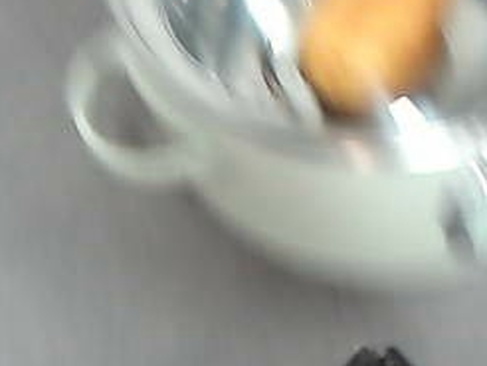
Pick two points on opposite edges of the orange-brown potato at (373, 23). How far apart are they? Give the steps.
True size ≈ 6.4 cm
Edges: (309, 13), (442, 35)
Apparent size = √((442 − 309)² + (35 − 13)²) = 135 px
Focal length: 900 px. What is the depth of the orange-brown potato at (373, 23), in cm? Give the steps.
Distance from the camera = focal length × true size / apparent size = 900 × 6.4 / 135 = 42.7 cm
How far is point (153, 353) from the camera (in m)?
0.46
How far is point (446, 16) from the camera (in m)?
0.44
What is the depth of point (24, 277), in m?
0.48
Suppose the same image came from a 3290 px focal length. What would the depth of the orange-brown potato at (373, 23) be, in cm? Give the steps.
Distance from the camera = focal length × true size / apparent size = 3290 × 6.4 / 135 = 156.0 cm
